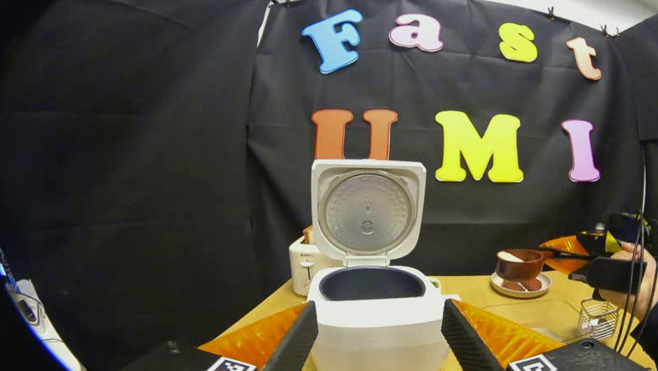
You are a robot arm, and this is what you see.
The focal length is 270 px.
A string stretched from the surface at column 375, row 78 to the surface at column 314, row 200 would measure 0.646 m.
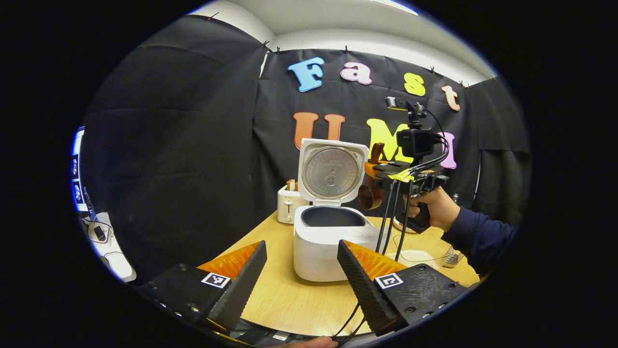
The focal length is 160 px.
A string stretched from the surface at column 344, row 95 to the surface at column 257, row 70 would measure 0.603 m.
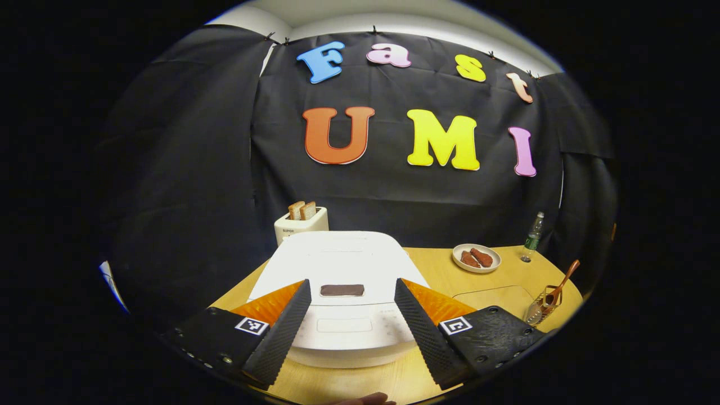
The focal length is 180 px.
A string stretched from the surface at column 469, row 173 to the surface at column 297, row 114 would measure 0.800 m.
